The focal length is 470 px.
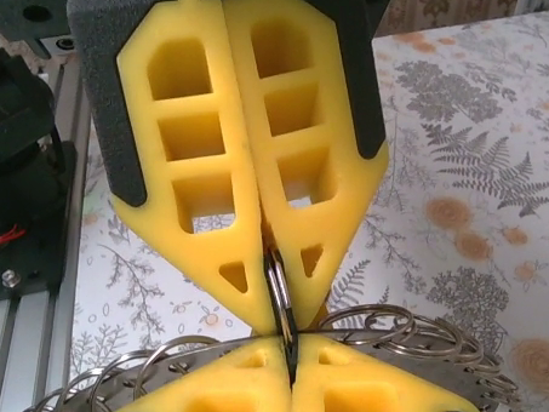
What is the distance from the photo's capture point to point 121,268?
15.60 inches

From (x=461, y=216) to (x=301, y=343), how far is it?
364mm

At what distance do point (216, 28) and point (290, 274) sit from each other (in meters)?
0.05

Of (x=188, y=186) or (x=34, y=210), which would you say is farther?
(x=34, y=210)

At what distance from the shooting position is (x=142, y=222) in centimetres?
8.4

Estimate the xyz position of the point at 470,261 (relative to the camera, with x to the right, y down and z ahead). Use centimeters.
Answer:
(15.7, 4.4, 37.8)

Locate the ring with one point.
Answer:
[279,291]

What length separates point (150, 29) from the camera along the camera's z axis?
0.261 feet

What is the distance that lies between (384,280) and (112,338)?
0.683 feet

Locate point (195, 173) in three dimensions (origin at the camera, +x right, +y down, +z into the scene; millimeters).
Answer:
(-14, -6, 84)

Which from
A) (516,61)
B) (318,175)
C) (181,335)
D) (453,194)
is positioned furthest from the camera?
(516,61)

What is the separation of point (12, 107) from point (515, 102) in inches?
20.24

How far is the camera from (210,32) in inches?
3.18

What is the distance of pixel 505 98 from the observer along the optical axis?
0.54 metres

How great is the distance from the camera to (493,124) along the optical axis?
508 mm

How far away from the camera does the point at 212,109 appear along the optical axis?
0.08 metres

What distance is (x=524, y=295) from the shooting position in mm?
352

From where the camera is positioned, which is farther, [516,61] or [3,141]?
[516,61]
